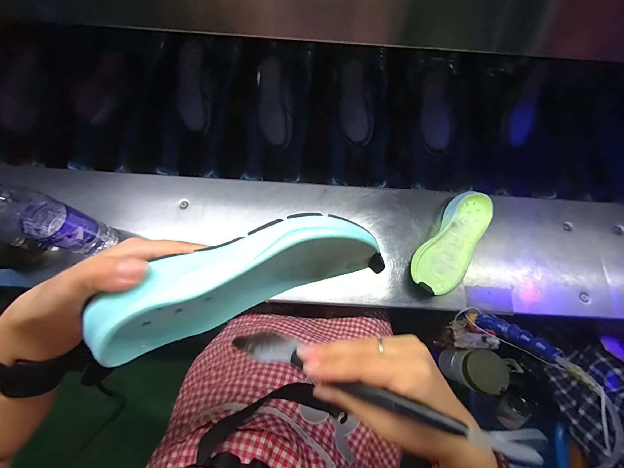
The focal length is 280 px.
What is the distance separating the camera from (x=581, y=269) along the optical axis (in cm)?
56.3

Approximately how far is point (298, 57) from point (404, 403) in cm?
68.3

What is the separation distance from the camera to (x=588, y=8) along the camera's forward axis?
621mm

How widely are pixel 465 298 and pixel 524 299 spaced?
0.11 metres

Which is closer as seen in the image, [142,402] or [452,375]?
[452,375]

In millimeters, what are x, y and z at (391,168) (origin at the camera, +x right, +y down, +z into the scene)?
(208, -172, 743)

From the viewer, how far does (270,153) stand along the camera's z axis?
2.136ft

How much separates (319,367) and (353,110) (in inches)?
23.90

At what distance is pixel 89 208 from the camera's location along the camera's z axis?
55.9 centimetres

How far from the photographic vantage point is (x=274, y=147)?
652 millimetres

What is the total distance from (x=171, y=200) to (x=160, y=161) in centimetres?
13.2

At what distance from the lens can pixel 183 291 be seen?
0.588 feet

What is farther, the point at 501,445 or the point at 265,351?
the point at 265,351

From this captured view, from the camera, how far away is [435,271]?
514 millimetres

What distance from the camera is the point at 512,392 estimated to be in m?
0.94

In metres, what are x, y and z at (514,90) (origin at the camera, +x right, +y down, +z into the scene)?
(0.496, -0.351, 0.698)

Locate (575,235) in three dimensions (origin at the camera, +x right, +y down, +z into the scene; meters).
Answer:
(0.538, 0.003, 0.582)

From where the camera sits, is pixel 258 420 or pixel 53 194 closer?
pixel 258 420

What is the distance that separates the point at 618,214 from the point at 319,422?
2.394 feet

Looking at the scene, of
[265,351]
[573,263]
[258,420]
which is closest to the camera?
[265,351]

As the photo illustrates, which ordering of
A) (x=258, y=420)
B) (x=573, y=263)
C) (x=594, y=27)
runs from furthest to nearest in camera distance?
(x=594, y=27), (x=573, y=263), (x=258, y=420)

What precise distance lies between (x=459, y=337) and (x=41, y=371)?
0.61 meters

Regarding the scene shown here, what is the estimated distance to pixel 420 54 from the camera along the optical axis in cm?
75.3
